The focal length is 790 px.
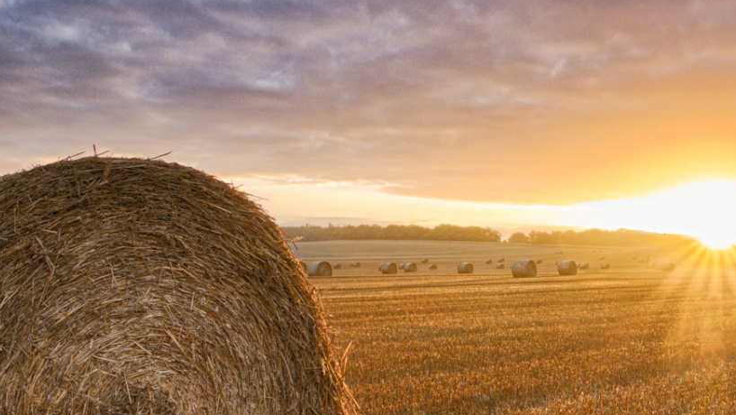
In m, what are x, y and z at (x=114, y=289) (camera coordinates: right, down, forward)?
(-1.35, 0.46, 4.70)

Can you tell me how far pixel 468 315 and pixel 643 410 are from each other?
1132cm

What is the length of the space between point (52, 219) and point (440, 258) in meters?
61.4

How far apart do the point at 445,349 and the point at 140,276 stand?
350 inches

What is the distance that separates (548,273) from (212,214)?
1749 inches

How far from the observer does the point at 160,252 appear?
193 inches

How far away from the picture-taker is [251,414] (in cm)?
496

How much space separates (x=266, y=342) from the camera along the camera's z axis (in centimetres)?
512

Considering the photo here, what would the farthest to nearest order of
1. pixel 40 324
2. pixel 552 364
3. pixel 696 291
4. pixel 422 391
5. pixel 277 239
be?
pixel 696 291
pixel 552 364
pixel 422 391
pixel 277 239
pixel 40 324

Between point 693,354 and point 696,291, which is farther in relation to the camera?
point 696,291

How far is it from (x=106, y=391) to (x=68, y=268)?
2.24ft

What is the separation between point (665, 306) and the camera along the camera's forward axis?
2154 centimetres

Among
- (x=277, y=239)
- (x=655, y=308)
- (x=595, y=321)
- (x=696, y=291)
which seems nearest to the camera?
(x=277, y=239)

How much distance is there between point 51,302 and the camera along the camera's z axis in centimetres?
451

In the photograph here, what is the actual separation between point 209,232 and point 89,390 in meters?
1.12

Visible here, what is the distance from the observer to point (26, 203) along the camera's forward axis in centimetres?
456

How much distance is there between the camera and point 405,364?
11816mm

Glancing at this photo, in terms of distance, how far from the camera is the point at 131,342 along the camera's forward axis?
15.4ft

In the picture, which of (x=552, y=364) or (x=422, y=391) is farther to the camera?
(x=552, y=364)

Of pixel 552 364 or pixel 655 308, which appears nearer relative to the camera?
pixel 552 364

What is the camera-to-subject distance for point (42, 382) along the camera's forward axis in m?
4.40

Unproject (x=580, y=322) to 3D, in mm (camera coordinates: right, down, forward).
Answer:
(4757, 2584, 16947)

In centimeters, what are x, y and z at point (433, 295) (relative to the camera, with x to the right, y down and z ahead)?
(234, 302, 2671)
